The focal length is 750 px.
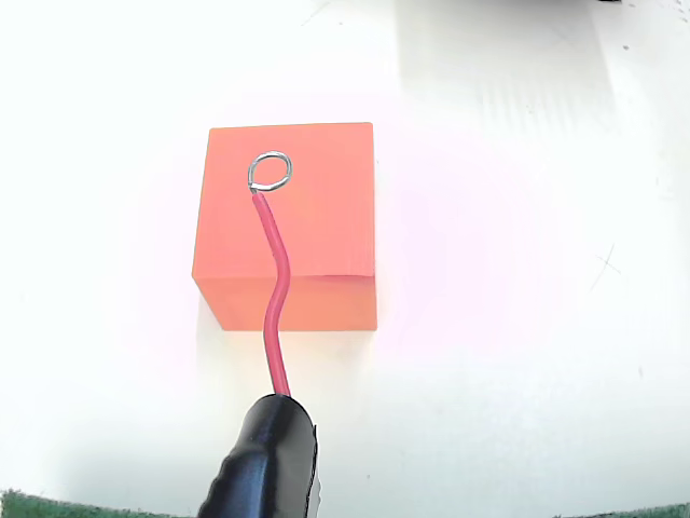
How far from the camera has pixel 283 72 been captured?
30.3cm

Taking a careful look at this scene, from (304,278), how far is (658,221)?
0.462ft

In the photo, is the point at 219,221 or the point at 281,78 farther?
the point at 281,78

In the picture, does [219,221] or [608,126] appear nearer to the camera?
[219,221]

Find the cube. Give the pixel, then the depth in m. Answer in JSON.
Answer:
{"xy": [312, 231], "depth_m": 0.213}

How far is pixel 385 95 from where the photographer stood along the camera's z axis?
295mm

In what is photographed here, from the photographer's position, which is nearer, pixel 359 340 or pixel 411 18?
pixel 359 340

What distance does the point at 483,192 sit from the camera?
0.27 meters

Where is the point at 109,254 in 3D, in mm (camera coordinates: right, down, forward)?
(-98, -3, 270)

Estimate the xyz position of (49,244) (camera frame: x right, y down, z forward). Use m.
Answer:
(-0.127, -0.007, 0.273)

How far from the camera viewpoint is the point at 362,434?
0.774ft

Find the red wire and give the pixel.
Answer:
[277, 303]

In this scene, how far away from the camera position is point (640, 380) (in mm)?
237

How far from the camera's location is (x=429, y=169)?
27.8cm

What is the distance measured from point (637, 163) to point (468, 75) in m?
0.08

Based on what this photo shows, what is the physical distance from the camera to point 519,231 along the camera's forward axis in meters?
0.27

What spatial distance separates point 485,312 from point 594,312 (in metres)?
0.04

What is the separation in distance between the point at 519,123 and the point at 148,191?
0.15m

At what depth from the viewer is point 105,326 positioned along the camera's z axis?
25.7 cm
